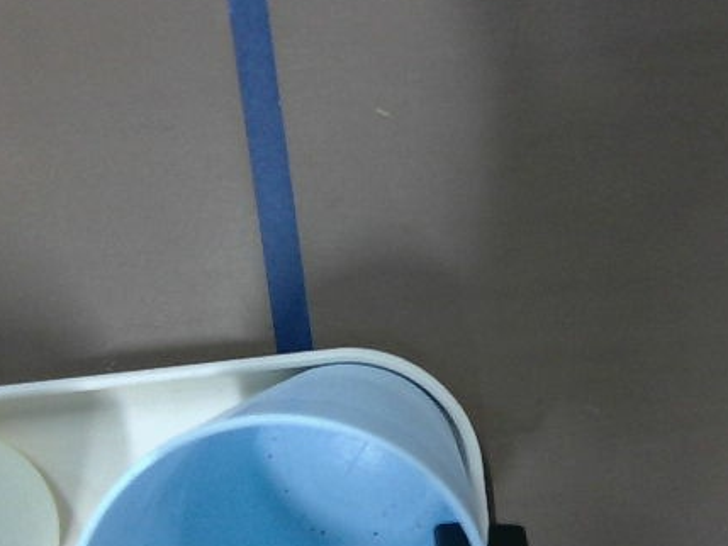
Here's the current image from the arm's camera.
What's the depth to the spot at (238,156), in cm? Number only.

21.0

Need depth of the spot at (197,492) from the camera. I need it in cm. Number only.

19.1

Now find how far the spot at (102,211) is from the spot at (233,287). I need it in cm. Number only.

3.9

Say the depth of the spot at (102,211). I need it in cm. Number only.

21.5

